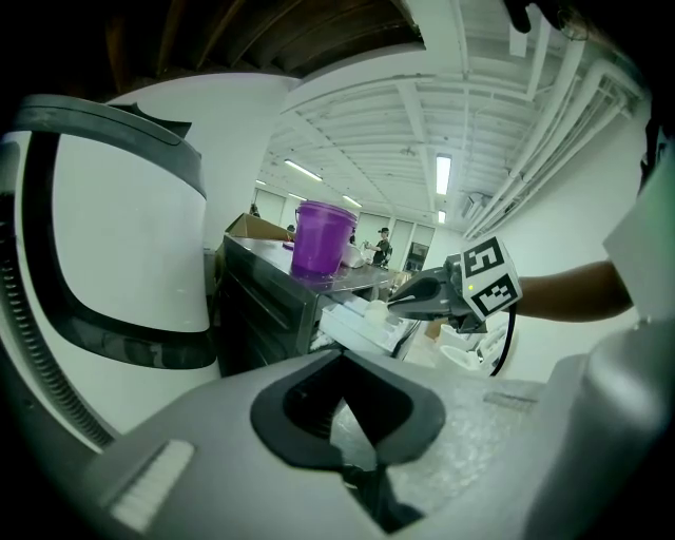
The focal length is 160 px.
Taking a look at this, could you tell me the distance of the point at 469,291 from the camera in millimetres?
147

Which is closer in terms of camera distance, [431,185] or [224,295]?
[224,295]

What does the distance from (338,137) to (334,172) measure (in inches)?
57.80

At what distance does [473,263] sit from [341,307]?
263 mm

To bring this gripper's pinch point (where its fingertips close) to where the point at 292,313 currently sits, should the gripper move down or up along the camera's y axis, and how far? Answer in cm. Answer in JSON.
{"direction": "down", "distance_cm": 3.0}

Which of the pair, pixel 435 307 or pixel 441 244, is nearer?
pixel 435 307

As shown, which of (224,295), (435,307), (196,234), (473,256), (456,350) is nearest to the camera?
(473,256)

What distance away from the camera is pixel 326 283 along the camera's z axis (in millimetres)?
336

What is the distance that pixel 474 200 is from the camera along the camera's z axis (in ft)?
7.627

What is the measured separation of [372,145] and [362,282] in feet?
9.006

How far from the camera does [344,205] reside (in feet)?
16.033

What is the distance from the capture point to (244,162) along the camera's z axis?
3.864 ft

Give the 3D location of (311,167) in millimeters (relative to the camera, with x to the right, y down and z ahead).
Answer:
(-696, -2730, 3663)

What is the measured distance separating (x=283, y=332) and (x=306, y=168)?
4537 millimetres

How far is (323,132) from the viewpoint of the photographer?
2.162 metres

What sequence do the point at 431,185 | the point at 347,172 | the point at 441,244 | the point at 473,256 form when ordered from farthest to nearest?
the point at 441,244 > the point at 347,172 > the point at 431,185 > the point at 473,256

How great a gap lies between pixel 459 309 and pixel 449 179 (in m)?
3.119

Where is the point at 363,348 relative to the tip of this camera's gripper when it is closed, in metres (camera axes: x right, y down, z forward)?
(0.037, 0.087, 0.163)

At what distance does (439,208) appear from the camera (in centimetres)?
360.5

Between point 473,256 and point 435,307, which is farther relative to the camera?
point 435,307

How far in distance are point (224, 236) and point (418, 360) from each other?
2.373m

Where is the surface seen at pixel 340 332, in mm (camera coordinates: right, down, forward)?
(3, 120, 304)

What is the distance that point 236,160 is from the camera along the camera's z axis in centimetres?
111.2

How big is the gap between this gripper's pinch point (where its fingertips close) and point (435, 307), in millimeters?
156

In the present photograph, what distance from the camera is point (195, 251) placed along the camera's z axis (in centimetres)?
23.3

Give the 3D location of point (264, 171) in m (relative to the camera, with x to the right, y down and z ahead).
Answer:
(-2.167, -2.948, 3.945)

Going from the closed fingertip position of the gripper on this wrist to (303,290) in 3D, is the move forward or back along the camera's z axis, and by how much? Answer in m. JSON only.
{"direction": "forward", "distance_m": 0.176}
